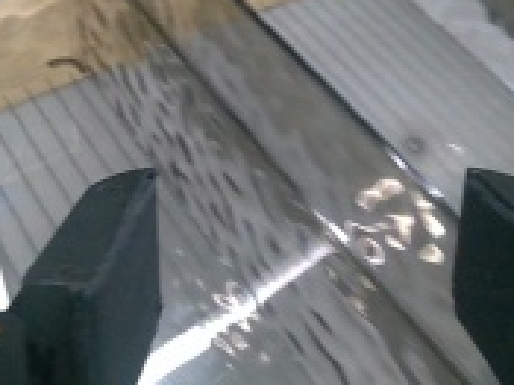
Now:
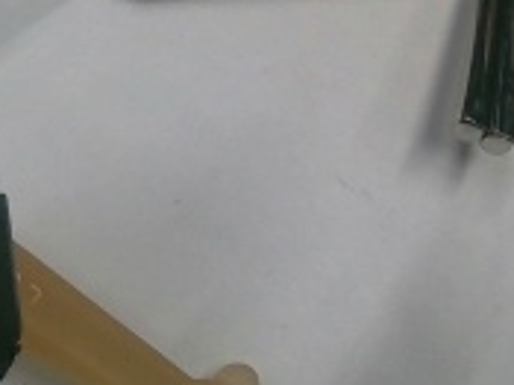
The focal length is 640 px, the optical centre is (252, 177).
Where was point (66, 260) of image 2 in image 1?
out of view
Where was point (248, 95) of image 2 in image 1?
out of view
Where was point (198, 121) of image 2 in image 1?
out of view
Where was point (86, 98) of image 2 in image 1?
out of view
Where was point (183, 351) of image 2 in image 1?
out of view
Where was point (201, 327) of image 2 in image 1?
out of view
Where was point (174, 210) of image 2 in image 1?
out of view
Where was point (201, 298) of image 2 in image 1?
out of view
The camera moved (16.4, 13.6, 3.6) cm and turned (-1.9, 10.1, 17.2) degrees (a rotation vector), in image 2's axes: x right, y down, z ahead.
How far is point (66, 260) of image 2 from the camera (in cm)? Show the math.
Same point in image 1: out of view, so can't triangulate
Depth ≈ 14.2 cm
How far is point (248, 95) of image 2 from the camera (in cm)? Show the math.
Same point in image 1: out of view, so can't triangulate
Depth ≈ 17.7 cm
